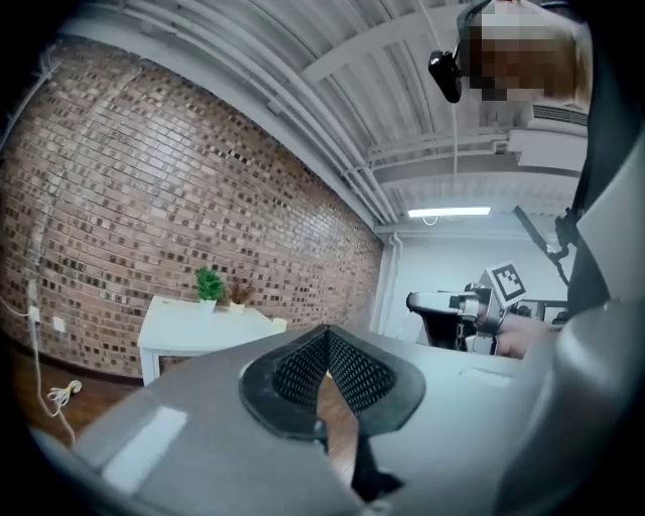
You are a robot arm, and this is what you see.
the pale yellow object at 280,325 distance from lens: 86 centimetres.
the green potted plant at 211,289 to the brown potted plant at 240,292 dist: 20 centimetres.
